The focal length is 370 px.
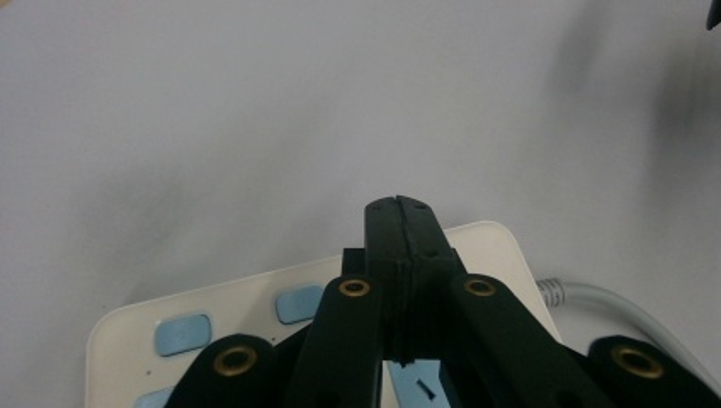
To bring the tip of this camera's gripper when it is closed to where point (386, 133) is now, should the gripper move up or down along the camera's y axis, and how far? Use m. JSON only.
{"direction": "up", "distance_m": 0.047}

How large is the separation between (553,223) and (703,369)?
0.086m

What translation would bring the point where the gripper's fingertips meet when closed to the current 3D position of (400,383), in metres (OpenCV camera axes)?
(0.004, 0.056, 0.016)

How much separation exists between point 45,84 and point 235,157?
0.119 metres

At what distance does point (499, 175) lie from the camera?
203 mm

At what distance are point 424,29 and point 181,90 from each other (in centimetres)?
15.8

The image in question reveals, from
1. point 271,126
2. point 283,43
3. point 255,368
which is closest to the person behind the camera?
point 255,368

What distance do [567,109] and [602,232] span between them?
0.080 metres

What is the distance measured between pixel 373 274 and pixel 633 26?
0.991 feet

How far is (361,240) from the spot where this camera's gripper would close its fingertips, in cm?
7.0

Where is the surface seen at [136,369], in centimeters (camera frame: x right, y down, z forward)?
(-7.7, 5.7, 12.6)

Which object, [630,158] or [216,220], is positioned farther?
[630,158]

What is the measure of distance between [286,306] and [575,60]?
9.51 inches

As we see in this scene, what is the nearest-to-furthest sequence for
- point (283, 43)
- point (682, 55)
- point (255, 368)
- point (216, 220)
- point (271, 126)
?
point (255, 368), point (216, 220), point (271, 126), point (283, 43), point (682, 55)

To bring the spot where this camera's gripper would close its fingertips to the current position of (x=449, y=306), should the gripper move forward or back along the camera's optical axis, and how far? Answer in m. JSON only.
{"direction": "back", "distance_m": 0.045}

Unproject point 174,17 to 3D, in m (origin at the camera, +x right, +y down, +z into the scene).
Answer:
(-0.118, -0.118, 0.232)

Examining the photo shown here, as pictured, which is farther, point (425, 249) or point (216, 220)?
point (216, 220)

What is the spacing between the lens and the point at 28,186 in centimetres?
18.0

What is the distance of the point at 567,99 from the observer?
0.751ft

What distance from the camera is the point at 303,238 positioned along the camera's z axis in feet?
0.590

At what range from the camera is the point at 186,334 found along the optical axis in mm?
132

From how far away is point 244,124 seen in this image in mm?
204

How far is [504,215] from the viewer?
19.3 cm

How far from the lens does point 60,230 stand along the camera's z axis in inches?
6.79

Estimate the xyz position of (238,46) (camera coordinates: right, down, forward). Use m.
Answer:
(-0.075, -0.097, 0.227)

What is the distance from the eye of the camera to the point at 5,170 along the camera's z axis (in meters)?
0.183
